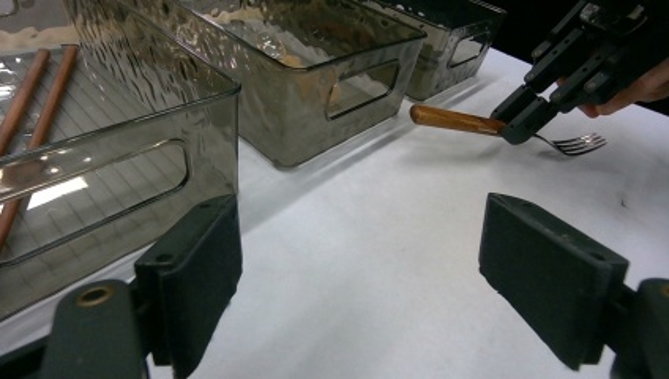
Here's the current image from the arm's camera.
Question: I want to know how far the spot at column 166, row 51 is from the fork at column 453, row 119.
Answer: 21.4 centimeters

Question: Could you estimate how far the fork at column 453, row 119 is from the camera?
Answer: 28.0 centimeters

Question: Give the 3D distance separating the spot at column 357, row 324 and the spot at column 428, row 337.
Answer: 3.7 centimeters

